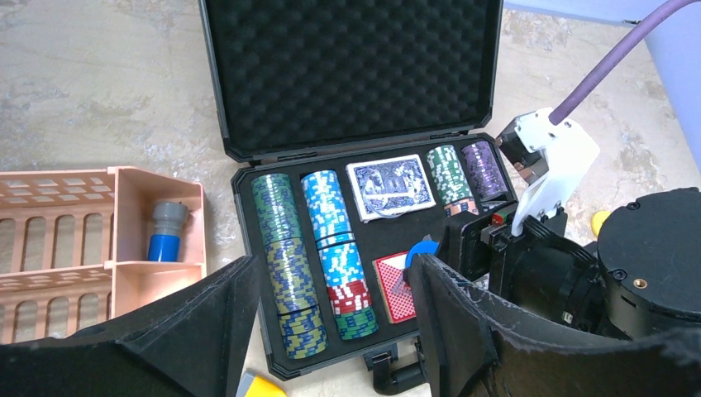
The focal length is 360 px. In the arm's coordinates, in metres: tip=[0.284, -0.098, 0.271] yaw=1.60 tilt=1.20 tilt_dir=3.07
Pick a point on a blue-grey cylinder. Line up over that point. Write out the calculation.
Blue-grey cylinder: pixel (165, 231)
Going straight down, the gripper lands at: (292, 301)
Gap right in the image ≈ -0.125 m
Gap up in the image ≈ 0.065 m
Image right, in the arm's axes = (cos(yaw), sin(yaw)) = (cos(1.60), sin(1.60)) = (-0.029, 1.000)
Image up, in the arm's axes = (-sin(yaw), cos(yaw)) = (-1.000, -0.029)
Move = gap right × image right + gap up × image up = -0.125 × (-0.029, 1.000) + 0.065 × (-1.000, -0.029) = (-0.061, -0.127) m
Goal = tip + move = (0.284, -0.098) + (-0.061, -0.127) = (0.223, -0.225) m
Distance to move = √((-0.061)² + (-0.127)²) = 0.141 m
Lined up before moving (within 0.02 m)? 0.141 ≥ 0.02, so no
